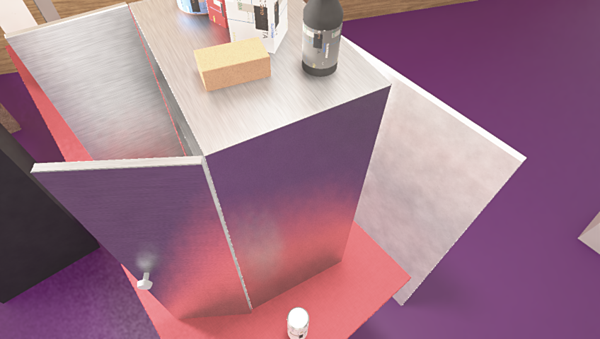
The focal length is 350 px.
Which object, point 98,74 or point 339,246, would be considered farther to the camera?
point 339,246

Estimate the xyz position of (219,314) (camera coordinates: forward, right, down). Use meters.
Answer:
(0.957, -0.217, 0.392)

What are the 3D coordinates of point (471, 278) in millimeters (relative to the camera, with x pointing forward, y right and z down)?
(1795, 869, 553)

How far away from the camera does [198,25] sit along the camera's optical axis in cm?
62.2

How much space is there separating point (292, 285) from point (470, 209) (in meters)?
0.553

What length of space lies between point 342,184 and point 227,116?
295 millimetres

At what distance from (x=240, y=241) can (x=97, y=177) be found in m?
0.287

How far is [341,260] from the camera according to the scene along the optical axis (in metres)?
1.067

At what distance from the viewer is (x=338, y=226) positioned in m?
0.848

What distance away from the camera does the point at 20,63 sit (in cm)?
161.2

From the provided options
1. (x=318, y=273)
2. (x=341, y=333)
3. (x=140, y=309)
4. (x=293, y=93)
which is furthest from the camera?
(x=140, y=309)

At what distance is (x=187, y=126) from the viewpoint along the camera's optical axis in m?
0.703

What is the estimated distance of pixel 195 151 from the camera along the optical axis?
665 millimetres

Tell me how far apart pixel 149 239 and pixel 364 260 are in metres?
0.679

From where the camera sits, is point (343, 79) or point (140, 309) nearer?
point (343, 79)

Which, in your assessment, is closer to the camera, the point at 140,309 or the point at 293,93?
the point at 293,93

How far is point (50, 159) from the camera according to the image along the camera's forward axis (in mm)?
2207

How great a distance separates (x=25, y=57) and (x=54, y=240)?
51.46 inches

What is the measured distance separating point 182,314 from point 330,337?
1.291 ft

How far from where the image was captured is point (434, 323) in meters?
1.661

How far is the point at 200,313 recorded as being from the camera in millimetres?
934

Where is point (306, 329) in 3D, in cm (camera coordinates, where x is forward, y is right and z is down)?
(86.1, 1.5, 38.9)

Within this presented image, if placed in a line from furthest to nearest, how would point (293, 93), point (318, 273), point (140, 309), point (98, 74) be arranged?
point (140, 309) → point (318, 273) → point (98, 74) → point (293, 93)
